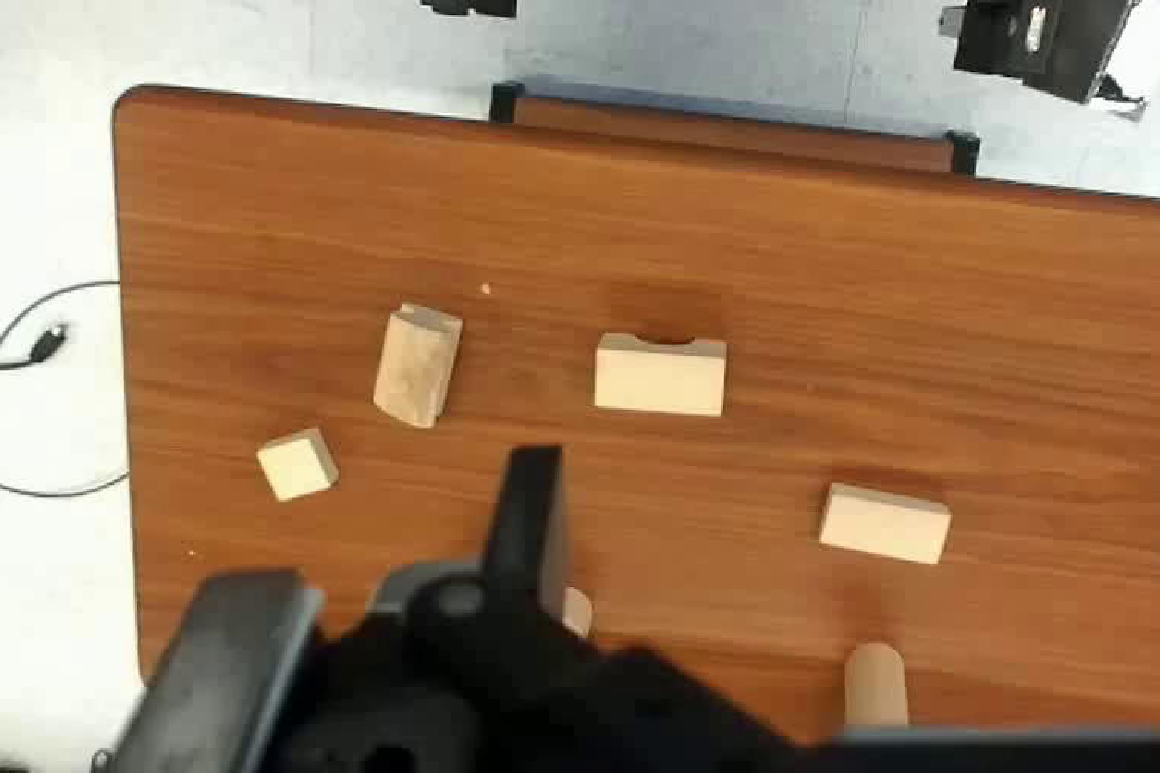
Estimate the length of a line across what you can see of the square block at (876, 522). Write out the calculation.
Real size ≈ 6.2 cm
Opposite edges: (824, 512), (946, 536)
Size in pixels = √((946 - 824)² + (536 - 512)²) = 124 px
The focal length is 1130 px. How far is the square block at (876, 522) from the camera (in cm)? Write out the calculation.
Distance = focal length · real size / size in pixels = 1130 · 6.2 / 124 = 56.5 cm
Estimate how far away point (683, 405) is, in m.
0.545
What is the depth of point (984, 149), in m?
1.272
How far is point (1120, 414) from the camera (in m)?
0.554
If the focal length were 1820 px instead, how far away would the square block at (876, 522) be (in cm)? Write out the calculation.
Distance = focal length · real size / size in pixels = 1820 · 6.2 / 124 = 91.0 cm
